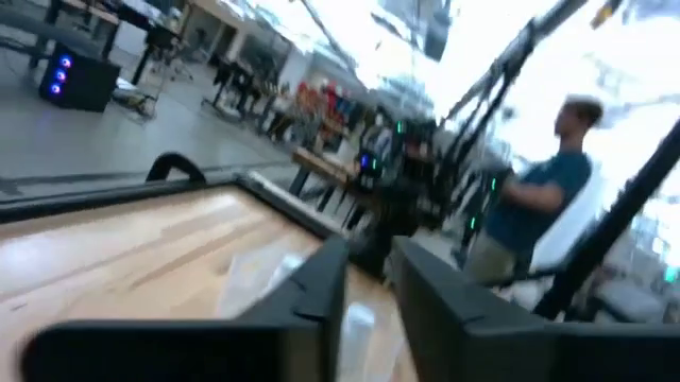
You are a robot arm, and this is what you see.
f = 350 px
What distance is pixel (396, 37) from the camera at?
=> 453.5 cm
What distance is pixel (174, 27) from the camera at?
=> 422.6 cm
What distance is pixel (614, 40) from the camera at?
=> 303.3 cm
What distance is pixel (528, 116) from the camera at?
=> 332.1 cm
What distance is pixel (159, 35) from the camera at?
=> 409.4 cm
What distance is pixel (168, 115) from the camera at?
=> 443.0 cm
